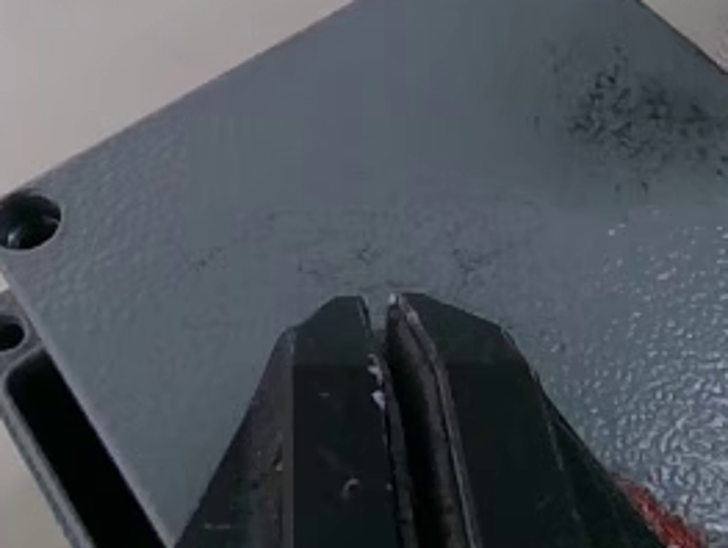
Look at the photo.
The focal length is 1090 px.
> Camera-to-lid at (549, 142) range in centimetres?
About 11.8 centimeters
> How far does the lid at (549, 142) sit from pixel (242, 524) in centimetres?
About 6.4 centimeters
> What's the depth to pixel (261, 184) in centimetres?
About 11.7 centimeters
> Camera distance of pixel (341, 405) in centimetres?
About 7.4 centimeters
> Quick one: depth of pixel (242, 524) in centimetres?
About 6.8 centimeters
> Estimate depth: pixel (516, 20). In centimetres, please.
About 12.7 centimeters
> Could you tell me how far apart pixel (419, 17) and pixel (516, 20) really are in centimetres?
About 1.1 centimeters
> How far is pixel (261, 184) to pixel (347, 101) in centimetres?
About 1.4 centimeters
